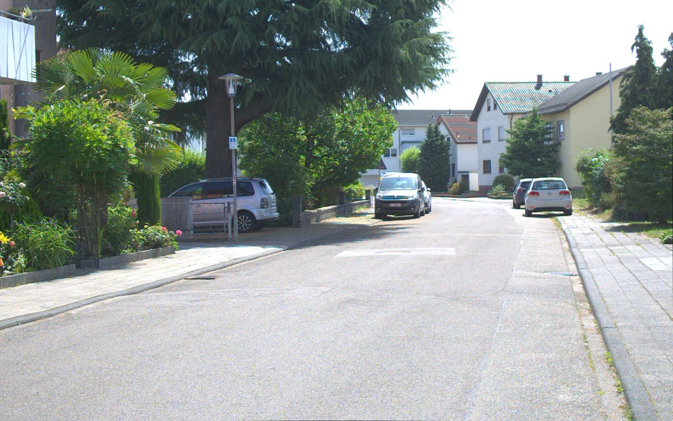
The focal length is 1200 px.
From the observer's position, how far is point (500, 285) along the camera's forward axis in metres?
17.0

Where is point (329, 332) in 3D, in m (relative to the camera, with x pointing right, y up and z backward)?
(-0.04, -1.24, -11.96)

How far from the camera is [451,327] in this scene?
40.5ft

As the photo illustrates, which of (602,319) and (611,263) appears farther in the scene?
(611,263)

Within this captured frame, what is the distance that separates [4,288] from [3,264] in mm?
813

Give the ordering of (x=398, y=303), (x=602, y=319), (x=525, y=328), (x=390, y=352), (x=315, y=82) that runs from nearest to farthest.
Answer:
(x=390, y=352) → (x=525, y=328) → (x=602, y=319) → (x=398, y=303) → (x=315, y=82)

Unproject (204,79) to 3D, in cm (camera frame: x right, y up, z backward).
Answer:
(-363, 352, -3369)

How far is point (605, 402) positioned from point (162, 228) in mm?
17145

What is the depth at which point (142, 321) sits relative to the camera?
44.7 ft

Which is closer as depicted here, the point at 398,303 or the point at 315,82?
the point at 398,303

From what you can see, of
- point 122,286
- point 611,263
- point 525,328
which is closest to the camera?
point 525,328

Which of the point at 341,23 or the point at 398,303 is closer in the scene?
the point at 398,303

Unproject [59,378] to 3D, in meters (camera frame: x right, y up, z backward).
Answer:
(-2.18, -1.36, -9.53)

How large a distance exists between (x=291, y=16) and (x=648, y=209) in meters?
10.8

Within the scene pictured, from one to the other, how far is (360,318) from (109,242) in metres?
9.31

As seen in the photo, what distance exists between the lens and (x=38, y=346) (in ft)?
38.7

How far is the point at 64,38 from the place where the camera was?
1418 inches

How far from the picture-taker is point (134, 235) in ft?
73.5

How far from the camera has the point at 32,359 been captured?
427 inches

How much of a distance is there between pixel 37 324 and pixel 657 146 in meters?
21.4

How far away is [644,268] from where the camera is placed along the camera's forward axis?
19274 mm

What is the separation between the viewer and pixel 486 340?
11.5m

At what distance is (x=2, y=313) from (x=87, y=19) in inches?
932
